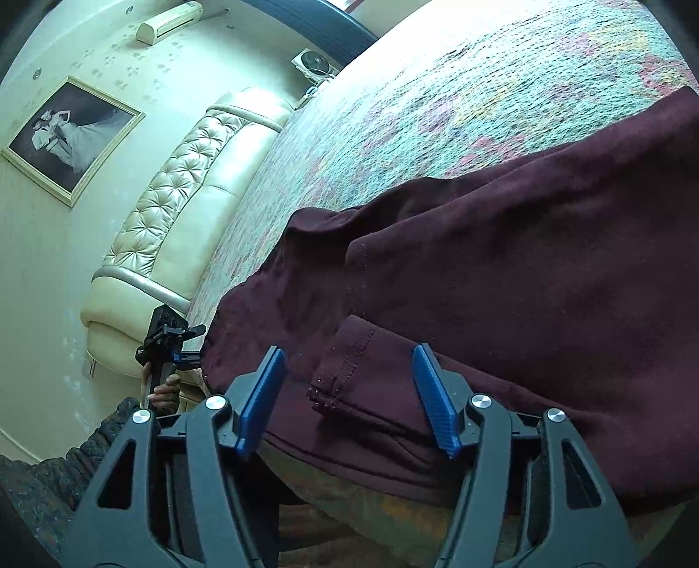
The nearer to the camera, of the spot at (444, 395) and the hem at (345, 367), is the spot at (444, 395).
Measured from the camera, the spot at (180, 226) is 1.100 meters away.
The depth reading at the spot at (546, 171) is 0.086 meters.
